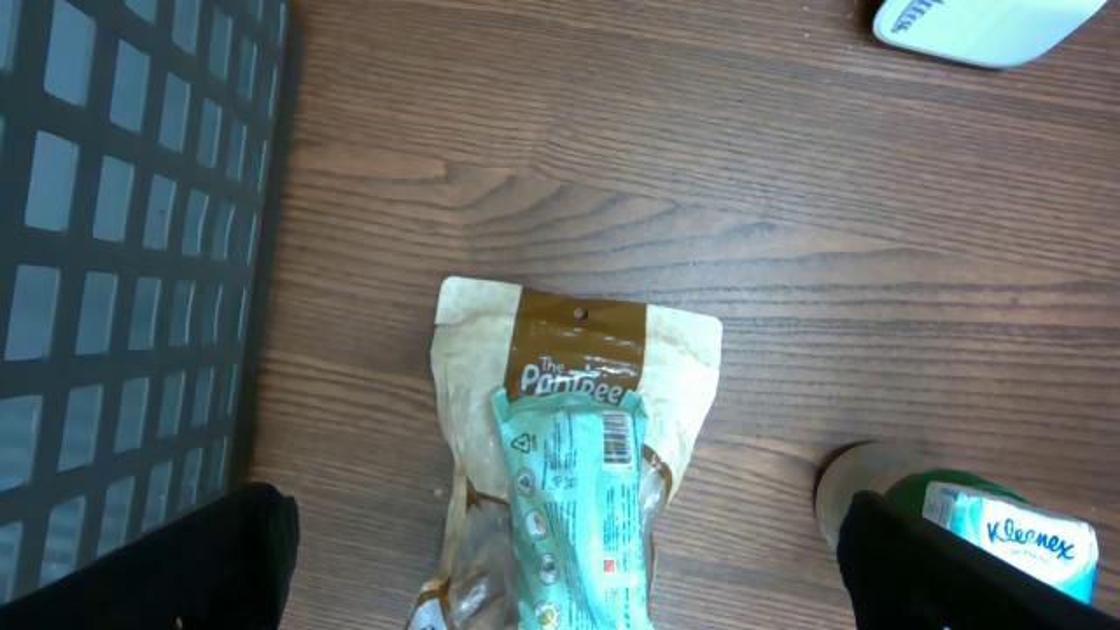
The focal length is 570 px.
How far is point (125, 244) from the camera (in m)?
0.183
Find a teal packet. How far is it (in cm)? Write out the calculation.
Pixel: (573, 438)
Endpoints: (512, 511), (638, 508)
Apparent size = √((638 - 512)² + (511 - 508)²) = 126 px
Real size ≈ 5.9 cm
Distance from the camera = focal length × real size / apparent size = 570 × 5.9 / 126 = 26.7 cm
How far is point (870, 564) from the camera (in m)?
0.087
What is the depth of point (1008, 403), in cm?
31.0
